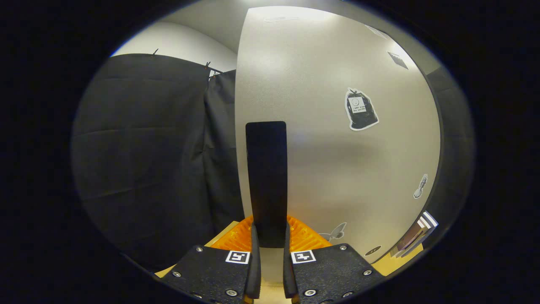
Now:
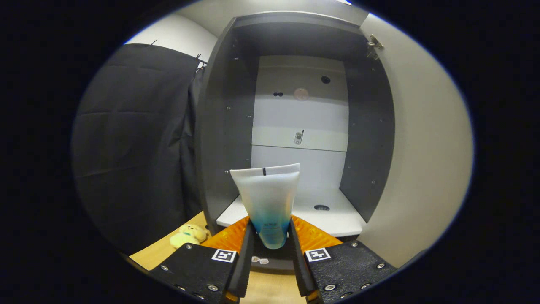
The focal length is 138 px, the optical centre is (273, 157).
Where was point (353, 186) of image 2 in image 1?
hidden
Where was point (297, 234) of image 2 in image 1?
on the gripper
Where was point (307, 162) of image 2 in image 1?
hidden
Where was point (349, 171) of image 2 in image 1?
hidden
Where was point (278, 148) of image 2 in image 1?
hidden
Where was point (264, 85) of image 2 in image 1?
hidden
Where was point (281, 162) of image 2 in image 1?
hidden
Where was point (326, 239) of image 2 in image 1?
on the gripper
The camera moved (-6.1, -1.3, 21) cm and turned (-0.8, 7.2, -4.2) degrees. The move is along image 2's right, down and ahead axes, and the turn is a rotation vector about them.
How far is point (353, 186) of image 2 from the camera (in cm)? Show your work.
Same point in image 1: hidden, so can't triangulate
Depth: about 34.9 cm
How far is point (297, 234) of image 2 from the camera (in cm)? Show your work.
Same point in image 1: it moves with the camera, so can't triangulate
Depth: about 9.6 cm
